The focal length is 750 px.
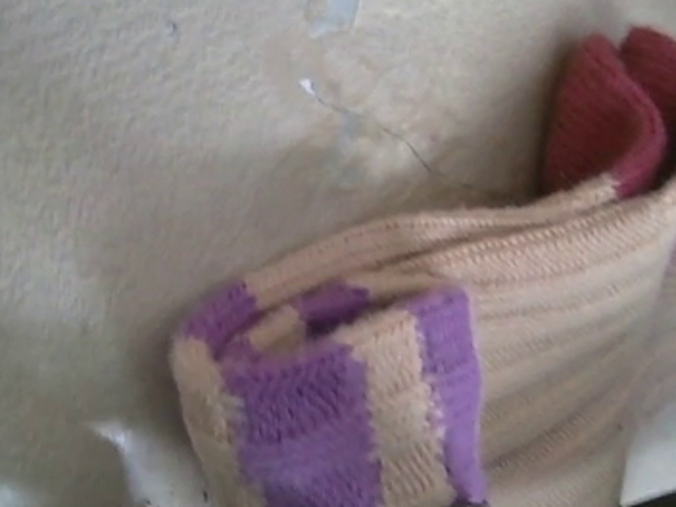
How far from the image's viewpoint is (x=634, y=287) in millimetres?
131

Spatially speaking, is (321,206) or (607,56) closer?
(321,206)

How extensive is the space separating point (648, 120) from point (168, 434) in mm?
88

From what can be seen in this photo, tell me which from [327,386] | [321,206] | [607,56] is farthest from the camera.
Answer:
[607,56]

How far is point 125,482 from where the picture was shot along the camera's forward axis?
9.5cm

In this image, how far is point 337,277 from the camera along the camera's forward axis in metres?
0.100

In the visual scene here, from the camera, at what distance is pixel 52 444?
0.285ft

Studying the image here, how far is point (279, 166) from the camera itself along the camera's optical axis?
0.098 meters

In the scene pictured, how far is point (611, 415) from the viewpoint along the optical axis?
15.3 centimetres

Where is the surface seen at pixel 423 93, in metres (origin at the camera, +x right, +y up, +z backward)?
(0.012, 0.023, -0.111)

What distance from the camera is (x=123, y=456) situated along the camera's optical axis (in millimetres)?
94

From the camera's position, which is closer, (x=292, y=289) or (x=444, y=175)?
(x=292, y=289)

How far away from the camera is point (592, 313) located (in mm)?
129

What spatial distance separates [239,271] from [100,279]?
19 millimetres

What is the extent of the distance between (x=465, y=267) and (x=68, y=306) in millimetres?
55

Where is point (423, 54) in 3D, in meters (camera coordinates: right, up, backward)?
(0.012, 0.028, -0.109)

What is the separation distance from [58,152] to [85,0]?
0.62 inches

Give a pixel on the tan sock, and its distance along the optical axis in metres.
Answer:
(600, 310), 0.129 metres
